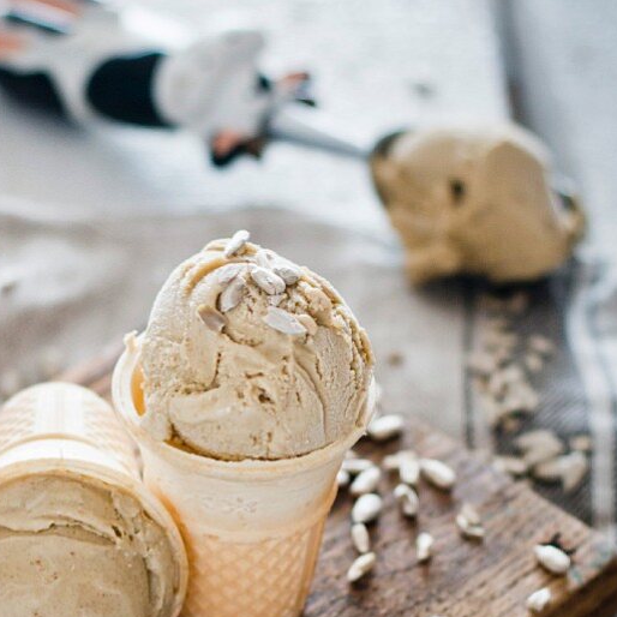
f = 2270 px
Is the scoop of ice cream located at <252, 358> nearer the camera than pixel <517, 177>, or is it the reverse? The scoop of ice cream located at <252, 358>
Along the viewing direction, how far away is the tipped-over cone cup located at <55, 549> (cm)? 48.5 centimeters
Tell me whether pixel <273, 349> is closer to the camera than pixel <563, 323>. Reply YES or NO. YES
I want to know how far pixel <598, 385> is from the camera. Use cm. 63.5 centimeters
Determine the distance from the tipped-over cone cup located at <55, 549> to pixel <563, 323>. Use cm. 23.1 centimeters
